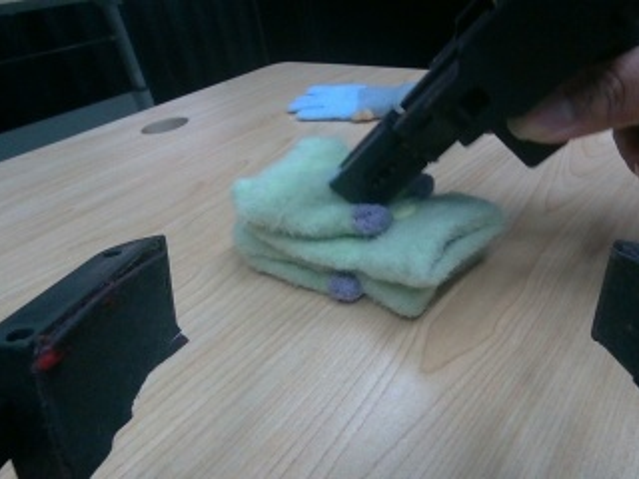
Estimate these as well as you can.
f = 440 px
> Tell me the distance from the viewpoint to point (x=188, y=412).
~6.3 in
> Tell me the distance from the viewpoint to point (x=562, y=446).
~5.0 in
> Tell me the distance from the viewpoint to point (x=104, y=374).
~2.8 in
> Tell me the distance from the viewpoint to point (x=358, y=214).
~7.2 in
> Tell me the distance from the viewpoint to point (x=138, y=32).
~56.0 in
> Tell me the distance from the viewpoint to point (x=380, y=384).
~6.1 in
